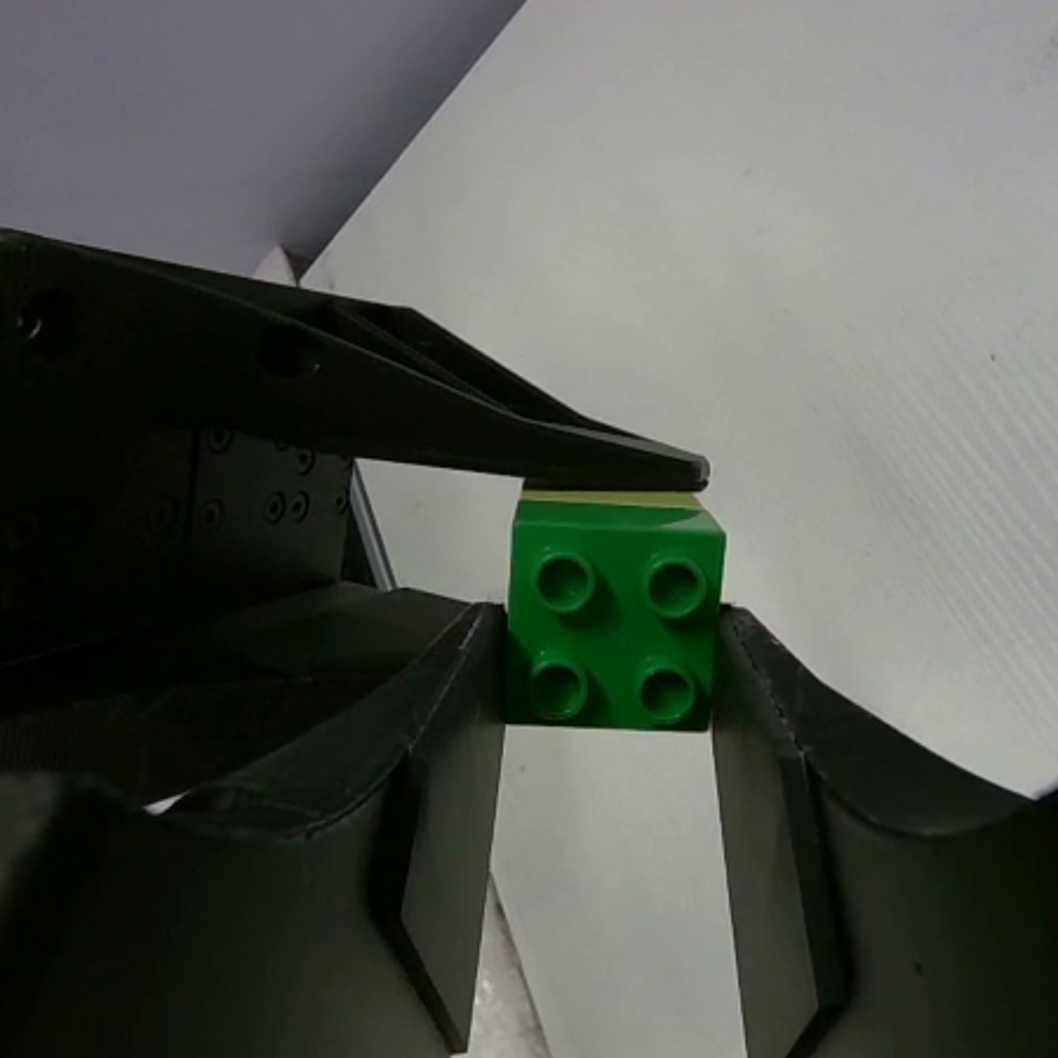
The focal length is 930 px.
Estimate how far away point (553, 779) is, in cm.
43.2
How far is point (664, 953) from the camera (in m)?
0.38
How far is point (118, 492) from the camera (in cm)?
14.2
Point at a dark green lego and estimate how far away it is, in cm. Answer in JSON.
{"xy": [612, 598], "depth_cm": 13.5}
